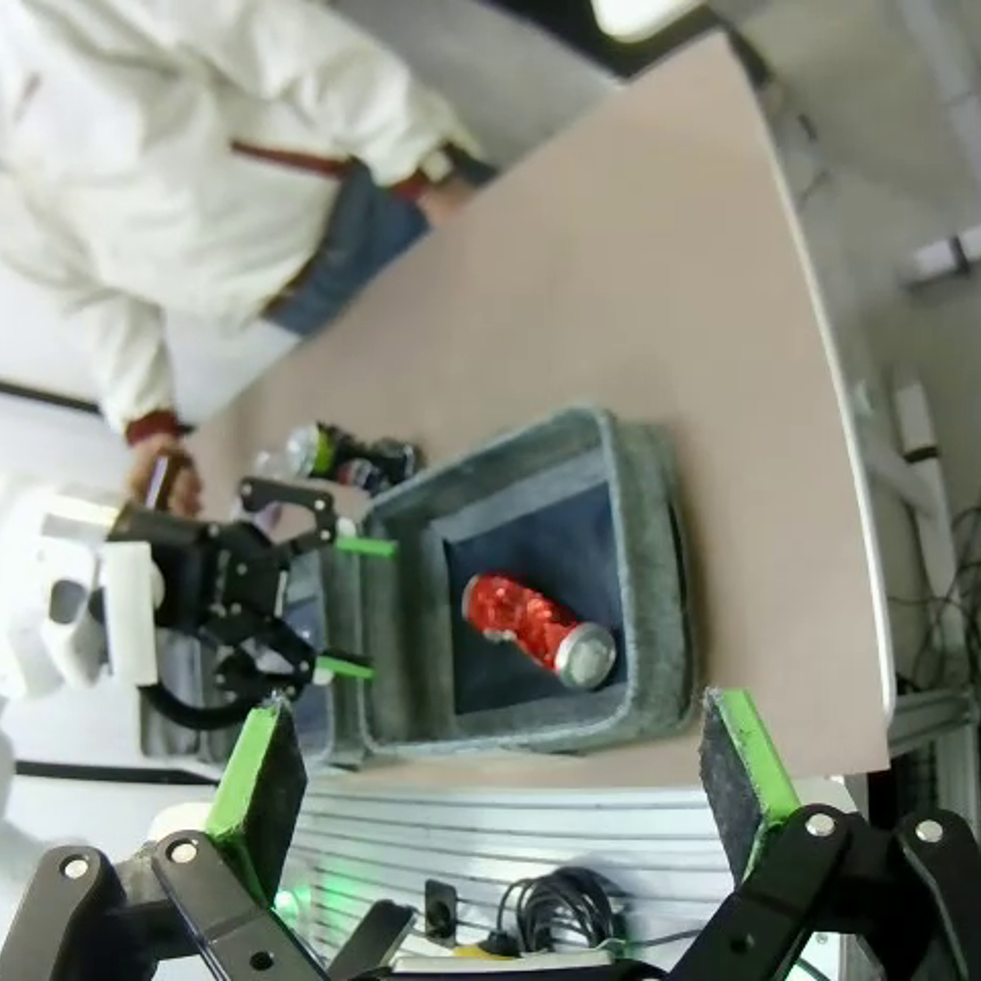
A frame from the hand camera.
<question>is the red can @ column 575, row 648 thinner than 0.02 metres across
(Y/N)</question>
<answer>N</answer>
